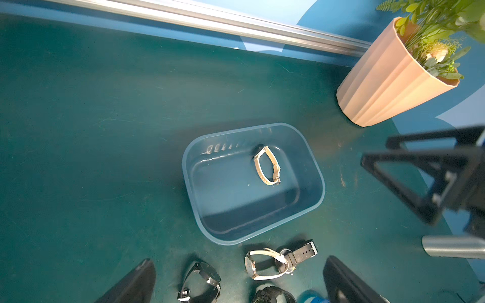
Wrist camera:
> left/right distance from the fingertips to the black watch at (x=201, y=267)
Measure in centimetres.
5.6 left
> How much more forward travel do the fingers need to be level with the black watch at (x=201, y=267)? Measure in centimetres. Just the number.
8.9
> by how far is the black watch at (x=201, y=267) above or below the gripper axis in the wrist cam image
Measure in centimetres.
15.1 down
